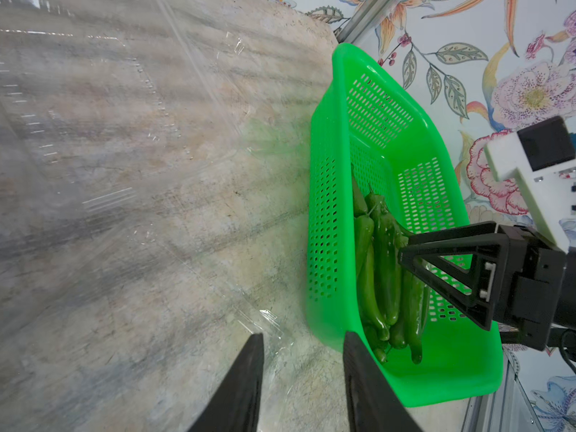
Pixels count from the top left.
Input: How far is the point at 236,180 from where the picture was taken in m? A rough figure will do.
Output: 0.26 m.
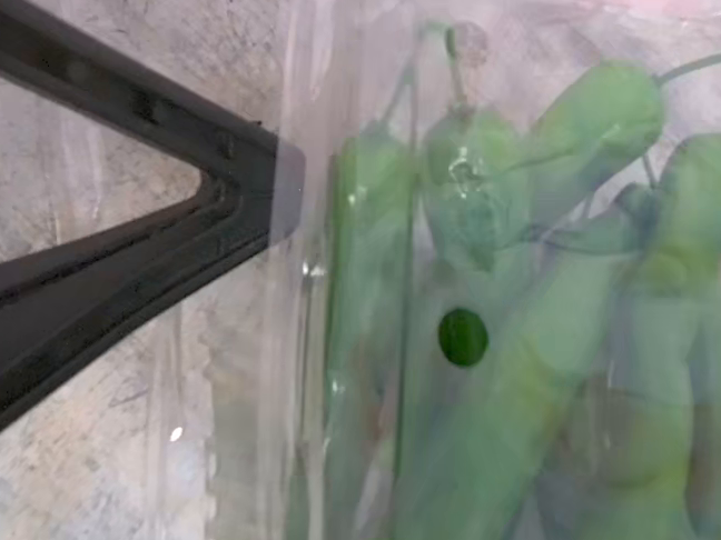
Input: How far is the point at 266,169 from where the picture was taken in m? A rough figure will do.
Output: 0.13 m.
